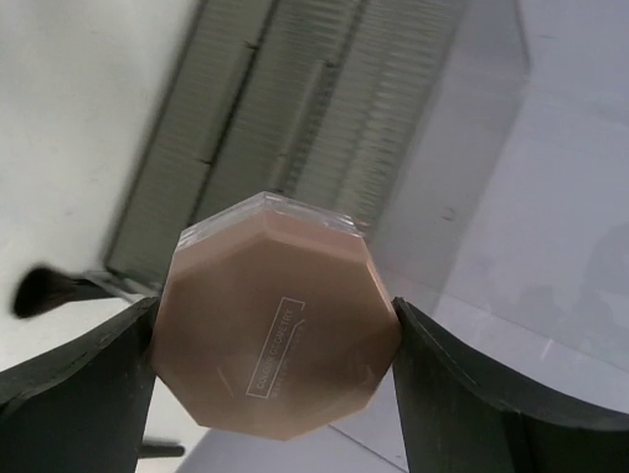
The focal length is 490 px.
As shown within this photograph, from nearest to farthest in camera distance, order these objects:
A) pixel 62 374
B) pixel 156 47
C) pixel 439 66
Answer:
pixel 62 374 < pixel 439 66 < pixel 156 47

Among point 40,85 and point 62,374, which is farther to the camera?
point 40,85

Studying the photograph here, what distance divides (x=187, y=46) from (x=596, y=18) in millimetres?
294

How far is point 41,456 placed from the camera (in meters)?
0.069

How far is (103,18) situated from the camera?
24.4cm

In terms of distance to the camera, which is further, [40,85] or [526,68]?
[526,68]

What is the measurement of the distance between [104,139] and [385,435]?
454 millimetres

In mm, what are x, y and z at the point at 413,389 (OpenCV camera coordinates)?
(21, 33, 105)

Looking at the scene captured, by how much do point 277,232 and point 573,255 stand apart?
29.1cm

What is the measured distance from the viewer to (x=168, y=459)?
45.2cm

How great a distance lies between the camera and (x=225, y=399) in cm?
12.9

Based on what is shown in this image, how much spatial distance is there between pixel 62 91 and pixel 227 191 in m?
0.096

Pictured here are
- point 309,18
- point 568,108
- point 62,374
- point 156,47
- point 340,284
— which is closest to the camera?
point 62,374

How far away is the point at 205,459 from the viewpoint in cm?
53.8

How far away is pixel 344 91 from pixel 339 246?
0.475ft

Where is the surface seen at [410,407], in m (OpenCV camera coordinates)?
(0.021, 0.038, 0.107)

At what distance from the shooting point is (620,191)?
328 millimetres

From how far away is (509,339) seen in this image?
1.166ft

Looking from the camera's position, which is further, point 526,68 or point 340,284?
point 526,68

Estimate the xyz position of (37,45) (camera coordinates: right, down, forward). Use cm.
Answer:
(-12.8, -8.9, 22.1)

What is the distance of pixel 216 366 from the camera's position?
124 mm

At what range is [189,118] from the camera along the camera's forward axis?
281 mm
